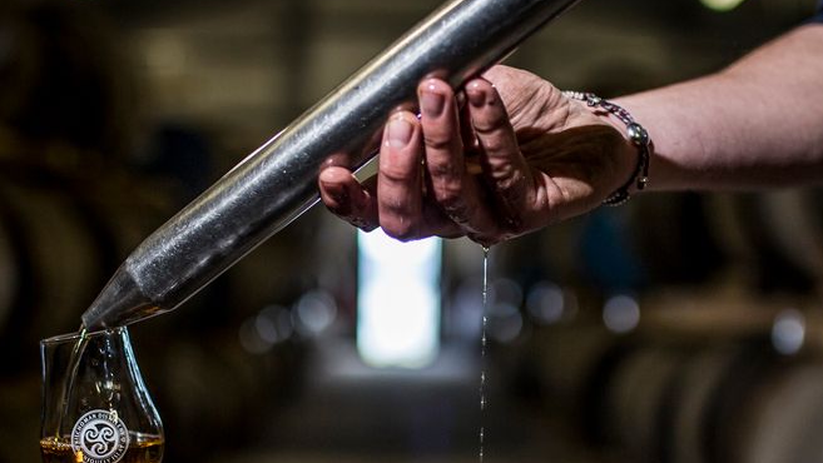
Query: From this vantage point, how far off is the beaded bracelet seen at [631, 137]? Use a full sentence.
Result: The camera sees the beaded bracelet seen at [631, 137] at a depth of 71.6 cm.
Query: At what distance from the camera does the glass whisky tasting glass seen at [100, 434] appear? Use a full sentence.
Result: The glass whisky tasting glass seen at [100, 434] has a depth from the camera of 65.5 cm.
